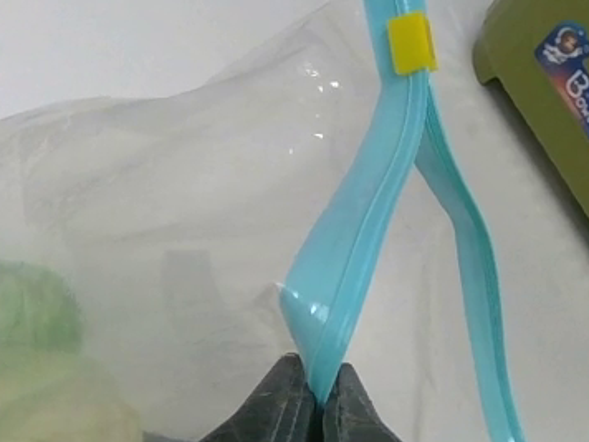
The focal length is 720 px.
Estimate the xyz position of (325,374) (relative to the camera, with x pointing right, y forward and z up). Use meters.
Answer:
(0.006, 0.128, -0.028)

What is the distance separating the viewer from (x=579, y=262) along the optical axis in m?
0.495

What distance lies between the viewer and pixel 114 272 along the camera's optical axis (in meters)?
0.388

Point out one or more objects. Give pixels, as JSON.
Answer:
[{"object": "blue-teal zipper", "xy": [349, 260]}]

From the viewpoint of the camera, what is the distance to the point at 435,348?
0.421 meters

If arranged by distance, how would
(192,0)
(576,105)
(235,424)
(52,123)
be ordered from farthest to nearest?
(192,0), (576,105), (52,123), (235,424)

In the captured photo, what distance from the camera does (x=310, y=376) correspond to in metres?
0.129

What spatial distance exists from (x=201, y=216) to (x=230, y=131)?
6.4 centimetres

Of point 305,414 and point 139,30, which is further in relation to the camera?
point 139,30

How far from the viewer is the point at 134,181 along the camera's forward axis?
0.417m

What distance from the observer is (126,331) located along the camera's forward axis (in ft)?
1.225

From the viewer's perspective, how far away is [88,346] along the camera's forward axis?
0.362 metres

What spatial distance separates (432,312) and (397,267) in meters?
0.035

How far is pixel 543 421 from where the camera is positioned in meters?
0.425

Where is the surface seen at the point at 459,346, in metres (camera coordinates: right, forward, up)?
(0.101, 0.428, -0.077)

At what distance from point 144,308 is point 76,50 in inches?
6.86

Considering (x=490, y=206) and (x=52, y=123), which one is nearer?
(x=52, y=123)

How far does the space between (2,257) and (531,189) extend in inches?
13.77
